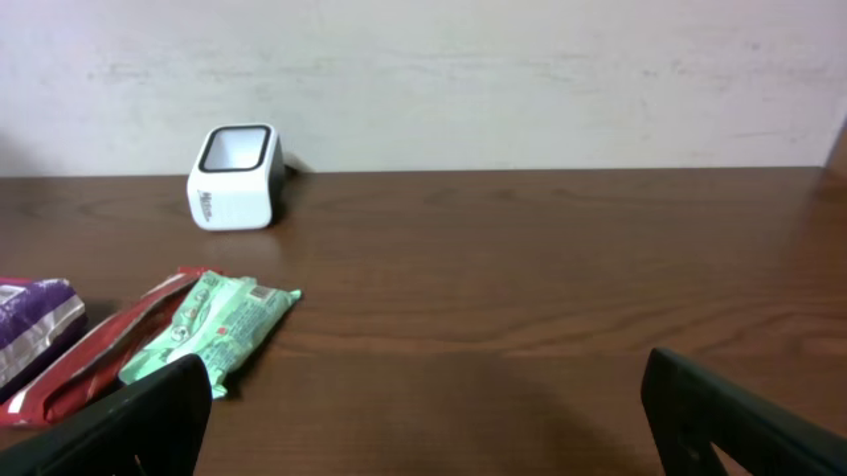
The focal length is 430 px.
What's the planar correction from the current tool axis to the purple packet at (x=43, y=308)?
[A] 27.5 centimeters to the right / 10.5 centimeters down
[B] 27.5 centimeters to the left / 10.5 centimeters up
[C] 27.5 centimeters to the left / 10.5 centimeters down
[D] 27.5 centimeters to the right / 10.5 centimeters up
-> C
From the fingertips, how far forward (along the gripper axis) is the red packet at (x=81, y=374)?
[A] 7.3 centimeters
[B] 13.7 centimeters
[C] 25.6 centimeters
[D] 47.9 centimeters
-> B
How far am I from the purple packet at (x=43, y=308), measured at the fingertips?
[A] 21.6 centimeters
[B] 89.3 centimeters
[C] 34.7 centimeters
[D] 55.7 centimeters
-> C
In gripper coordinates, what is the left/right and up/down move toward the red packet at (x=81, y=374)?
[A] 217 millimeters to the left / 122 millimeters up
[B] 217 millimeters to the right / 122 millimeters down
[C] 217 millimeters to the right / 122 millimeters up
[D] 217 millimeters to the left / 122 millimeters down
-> D
